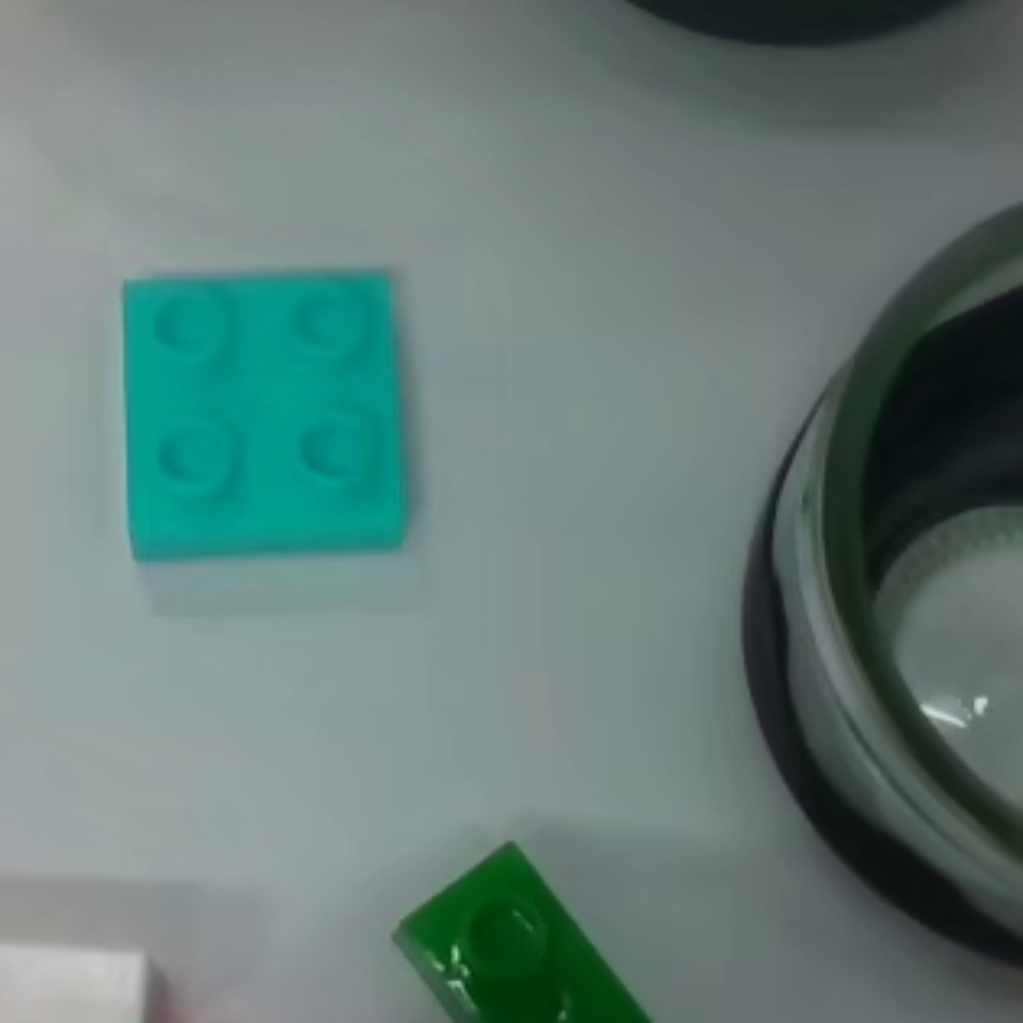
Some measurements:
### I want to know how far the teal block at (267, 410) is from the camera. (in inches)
Roughly 9.0 inches.

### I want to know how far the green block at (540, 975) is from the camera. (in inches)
Roughly 8.3 inches.

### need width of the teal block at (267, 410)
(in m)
Roughly 0.032 metres.

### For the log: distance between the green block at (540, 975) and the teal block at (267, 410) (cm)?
Roughly 7.1 centimetres.

